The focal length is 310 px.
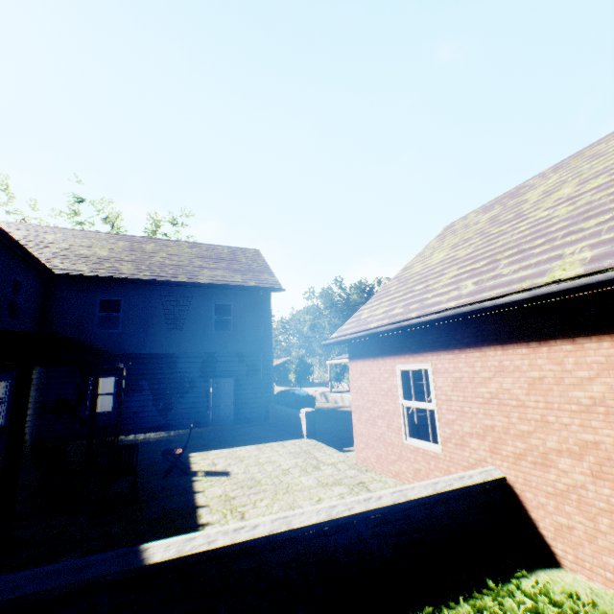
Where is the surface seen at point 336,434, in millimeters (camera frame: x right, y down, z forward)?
(1341, 5826, 14070)

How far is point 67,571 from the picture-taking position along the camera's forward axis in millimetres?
2557

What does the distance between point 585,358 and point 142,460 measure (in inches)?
413

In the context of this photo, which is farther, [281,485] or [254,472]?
[254,472]

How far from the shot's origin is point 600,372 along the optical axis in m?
3.49

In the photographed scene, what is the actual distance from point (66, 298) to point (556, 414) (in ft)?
54.9

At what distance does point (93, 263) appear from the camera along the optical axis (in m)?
14.9

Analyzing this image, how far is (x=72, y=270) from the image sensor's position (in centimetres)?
1380

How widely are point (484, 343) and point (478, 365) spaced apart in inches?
14.1

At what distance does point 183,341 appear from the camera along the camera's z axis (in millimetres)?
14852

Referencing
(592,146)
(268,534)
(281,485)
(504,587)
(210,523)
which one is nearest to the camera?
(268,534)

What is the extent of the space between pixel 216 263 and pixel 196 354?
19.8 ft

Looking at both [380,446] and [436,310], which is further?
[380,446]

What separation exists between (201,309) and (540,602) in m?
14.9

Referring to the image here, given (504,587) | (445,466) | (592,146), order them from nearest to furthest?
(504,587) < (445,466) < (592,146)

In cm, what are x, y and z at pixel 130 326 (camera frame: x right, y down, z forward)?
(-810, 91, 1413)

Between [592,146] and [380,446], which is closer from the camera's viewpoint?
[380,446]

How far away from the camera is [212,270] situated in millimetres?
17312

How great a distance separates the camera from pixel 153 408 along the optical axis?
1380 cm

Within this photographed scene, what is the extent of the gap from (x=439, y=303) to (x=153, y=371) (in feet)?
42.9

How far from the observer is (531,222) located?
19.6 feet

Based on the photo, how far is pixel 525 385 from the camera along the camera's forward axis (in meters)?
4.23

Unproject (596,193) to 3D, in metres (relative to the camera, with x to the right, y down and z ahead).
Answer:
(4.79, -1.88, 5.08)
